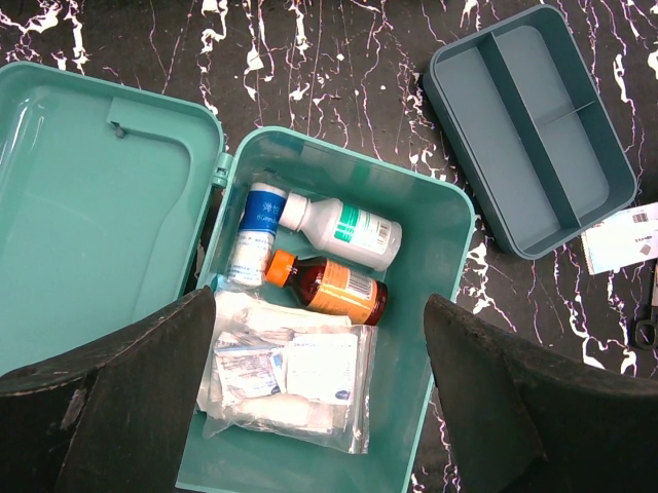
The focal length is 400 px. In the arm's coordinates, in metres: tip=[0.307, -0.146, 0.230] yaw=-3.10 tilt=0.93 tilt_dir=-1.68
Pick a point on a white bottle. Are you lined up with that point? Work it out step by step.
White bottle: pixel (341, 230)
Going straight down, the gripper lands at: (275, 282)
Gap right in the picture: about 0.052 m
Gap up in the picture: about 0.042 m
Picture right, in the arm's axes = (cos(yaw), sin(yaw)) = (cos(-3.10), sin(-3.10)) = (-0.999, -0.042)
Picture up, in the arm's axes = (-sin(yaw), cos(yaw)) = (0.042, -0.999)
Move = gap right * picture right + gap up * picture up = 0.052 * (-0.999, -0.042) + 0.042 * (0.042, -0.999) = (-0.050, -0.044) m
Goal = tip + move = (0.307, -0.146) + (-0.050, -0.044) = (0.257, -0.190) m
Distance to move = sqrt((-0.050)^2 + (-0.044)^2) = 0.067 m
Lined up (within 0.02 m)? 0.067 >= 0.02, so no
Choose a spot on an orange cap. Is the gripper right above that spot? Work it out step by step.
Orange cap: pixel (282, 262)
Going straight down, the gripper lands at: (275, 282)
Gap right in the picture: about 0.006 m
Gap up in the picture: about 0.016 m
Picture right, in the arm's axes = (cos(yaw), sin(yaw)) = (cos(-3.10), sin(-3.10)) = (-0.999, -0.042)
Picture up, in the arm's axes = (-sin(yaw), cos(yaw)) = (0.042, -0.999)
Move = gap right * picture right + gap up * picture up = 0.006 * (-0.999, -0.042) + 0.016 * (0.042, -0.999) = (-0.005, -0.016) m
Goal = tip + move = (0.307, -0.146) + (-0.005, -0.016) = (0.302, -0.162) m
Distance to move = sqrt((-0.005)^2 + (-0.016)^2) = 0.017 m
Lined up (within 0.02 m)? 0.017 < 0.02, so yes
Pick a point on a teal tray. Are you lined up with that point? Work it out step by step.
Teal tray: pixel (110, 166)
Going straight down, the gripper lands at: (275, 282)
Gap right in the picture: about -0.112 m
Gap up in the picture: about 0.077 m
Picture right, in the arm's axes = (cos(yaw), sin(yaw)) = (cos(-3.10), sin(-3.10)) = (-0.999, -0.042)
Picture up, in the arm's axes = (-sin(yaw), cos(yaw)) = (0.042, -0.999)
Move = gap right * picture right + gap up * picture up = -0.112 * (-0.999, -0.042) + 0.077 * (0.042, -0.999) = (0.115, -0.072) m
Goal = tip + move = (0.307, -0.146) + (0.115, -0.072) = (0.422, -0.218) m
Distance to move = sqrt(0.115^2 + (-0.072)^2) = 0.136 m
Lined up (within 0.02 m)? 0.136 >= 0.02, so no
